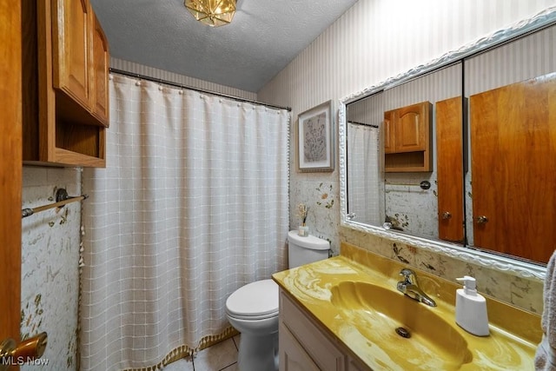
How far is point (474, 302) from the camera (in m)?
0.67
